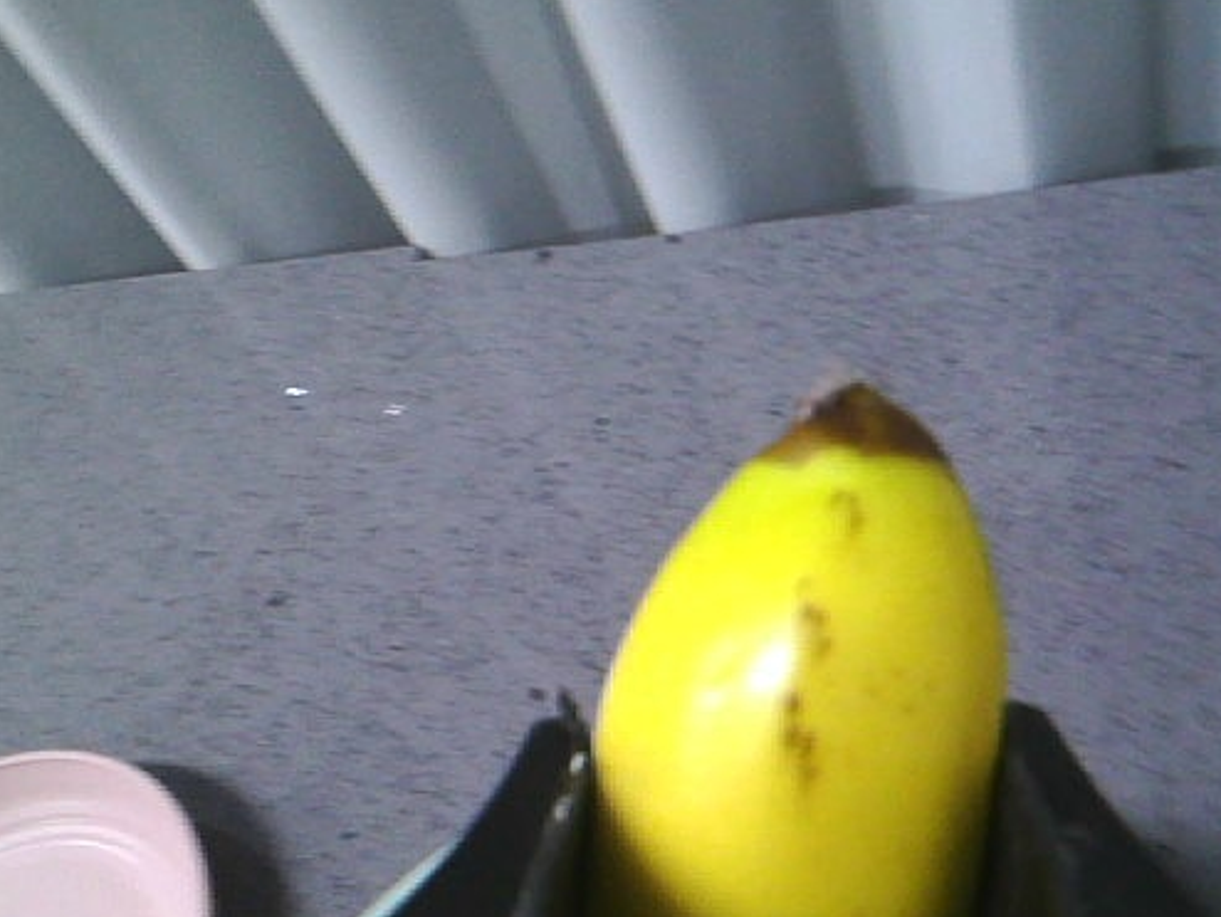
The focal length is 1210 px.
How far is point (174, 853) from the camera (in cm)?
37.1
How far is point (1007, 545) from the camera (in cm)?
38.1
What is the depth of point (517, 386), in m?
0.499
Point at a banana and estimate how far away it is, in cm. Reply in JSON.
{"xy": [799, 722], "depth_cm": 8.7}
